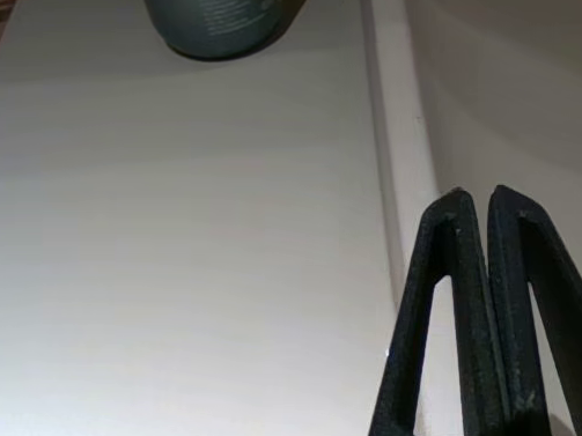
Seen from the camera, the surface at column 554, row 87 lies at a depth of 43.9 centimetres.
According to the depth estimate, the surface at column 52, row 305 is 35.1 centimetres from the camera.
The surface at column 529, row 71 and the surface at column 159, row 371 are 27.5 centimetres apart.
